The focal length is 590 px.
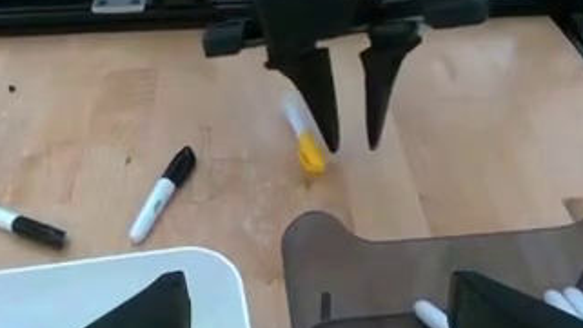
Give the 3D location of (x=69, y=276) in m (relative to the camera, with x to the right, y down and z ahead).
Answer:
(-0.097, 0.049, 0.250)

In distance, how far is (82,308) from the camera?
0.867 feet

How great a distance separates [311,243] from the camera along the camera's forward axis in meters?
0.28

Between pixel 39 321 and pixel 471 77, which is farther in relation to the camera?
pixel 471 77

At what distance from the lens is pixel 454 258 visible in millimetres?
297

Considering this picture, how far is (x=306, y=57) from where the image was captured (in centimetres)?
37.9

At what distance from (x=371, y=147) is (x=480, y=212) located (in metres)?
0.08

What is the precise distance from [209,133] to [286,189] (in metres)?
0.08

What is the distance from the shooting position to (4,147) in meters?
0.43

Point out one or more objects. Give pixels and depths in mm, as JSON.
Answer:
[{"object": "yellow marker", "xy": [304, 149], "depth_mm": 426}]

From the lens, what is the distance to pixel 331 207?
15.31 inches

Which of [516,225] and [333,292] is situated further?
[516,225]

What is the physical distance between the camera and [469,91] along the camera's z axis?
0.49 m

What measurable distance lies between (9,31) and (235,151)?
0.28m

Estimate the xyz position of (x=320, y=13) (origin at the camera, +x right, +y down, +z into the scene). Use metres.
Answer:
(0.016, -0.082, 0.327)

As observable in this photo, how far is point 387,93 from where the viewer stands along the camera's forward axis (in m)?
0.39

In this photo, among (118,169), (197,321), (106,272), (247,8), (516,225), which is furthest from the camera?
(247,8)

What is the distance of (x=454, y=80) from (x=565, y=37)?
0.14 meters
